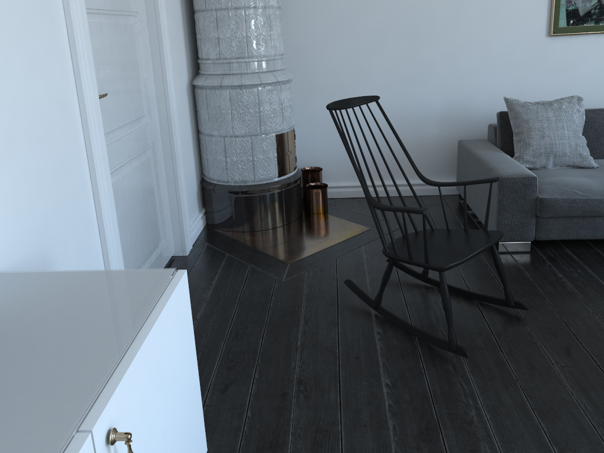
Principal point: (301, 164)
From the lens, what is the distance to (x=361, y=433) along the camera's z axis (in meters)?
1.80

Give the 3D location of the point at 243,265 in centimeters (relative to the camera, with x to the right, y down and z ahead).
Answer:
(-35, 61, 313)

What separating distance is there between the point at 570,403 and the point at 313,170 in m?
2.59

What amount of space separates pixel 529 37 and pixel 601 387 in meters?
2.69

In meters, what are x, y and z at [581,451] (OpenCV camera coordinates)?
(0.91, 0.93, 1.68)

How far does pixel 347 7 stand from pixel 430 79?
844 millimetres

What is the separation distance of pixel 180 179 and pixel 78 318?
748cm

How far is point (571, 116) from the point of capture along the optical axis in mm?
3443

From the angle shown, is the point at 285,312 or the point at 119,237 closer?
the point at 119,237

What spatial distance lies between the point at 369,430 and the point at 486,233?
1090 millimetres

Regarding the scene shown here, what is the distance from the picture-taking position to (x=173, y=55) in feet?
10.6

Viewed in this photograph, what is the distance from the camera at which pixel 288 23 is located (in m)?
3.95

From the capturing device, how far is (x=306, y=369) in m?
2.15

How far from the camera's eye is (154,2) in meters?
2.92

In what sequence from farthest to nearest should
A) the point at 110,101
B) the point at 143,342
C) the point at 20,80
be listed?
the point at 110,101
the point at 20,80
the point at 143,342

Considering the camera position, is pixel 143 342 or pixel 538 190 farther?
pixel 538 190

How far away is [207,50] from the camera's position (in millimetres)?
3472

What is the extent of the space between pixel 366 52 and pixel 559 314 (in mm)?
2295

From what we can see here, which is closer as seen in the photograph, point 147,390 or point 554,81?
point 147,390

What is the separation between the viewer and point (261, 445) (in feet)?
5.81

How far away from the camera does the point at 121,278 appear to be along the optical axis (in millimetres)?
10013

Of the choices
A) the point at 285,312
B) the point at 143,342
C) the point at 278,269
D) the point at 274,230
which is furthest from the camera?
the point at 274,230

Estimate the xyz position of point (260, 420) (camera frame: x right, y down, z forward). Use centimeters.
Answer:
(-15, 93, 188)
